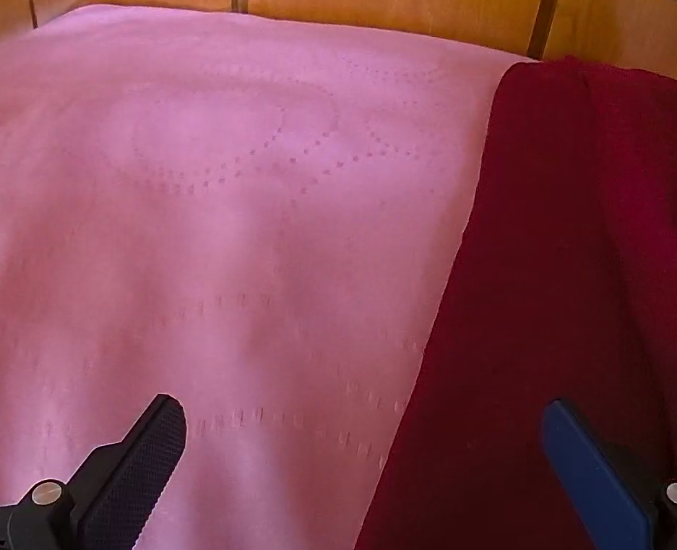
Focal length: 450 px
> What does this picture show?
It shows an open gripper over a pink patterned cloth partly covered by dark red fabric, with wooden panels behind.
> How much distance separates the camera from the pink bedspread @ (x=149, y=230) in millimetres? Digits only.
189
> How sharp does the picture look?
It looks somewhat soft, with fine fabric detail smoothed over.
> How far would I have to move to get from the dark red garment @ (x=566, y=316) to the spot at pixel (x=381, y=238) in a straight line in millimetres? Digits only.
84
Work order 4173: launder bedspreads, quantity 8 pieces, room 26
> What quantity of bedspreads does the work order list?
8 pieces
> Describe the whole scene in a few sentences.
A pink cloth with a faint dotted pattern is spread over a surface that looks like a bed, and a dark red fabric lies over its right side. Behind it are glossy orange-brown wooden panels with dark vertical gaps. Two gripper fingers reach in from the bottom corners, and nothing is held between them.
